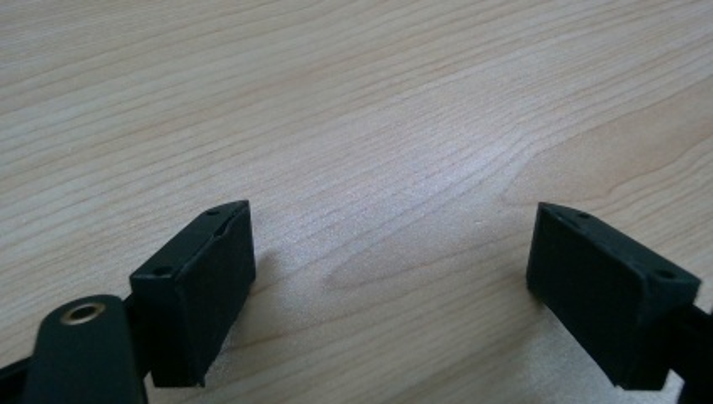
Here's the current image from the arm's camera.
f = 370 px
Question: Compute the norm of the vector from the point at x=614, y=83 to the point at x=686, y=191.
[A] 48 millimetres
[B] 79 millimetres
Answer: [A] 48 millimetres

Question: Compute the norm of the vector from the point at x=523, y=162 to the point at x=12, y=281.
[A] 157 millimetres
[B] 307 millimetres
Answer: [A] 157 millimetres

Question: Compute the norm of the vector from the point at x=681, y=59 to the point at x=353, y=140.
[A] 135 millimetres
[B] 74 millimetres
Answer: [A] 135 millimetres

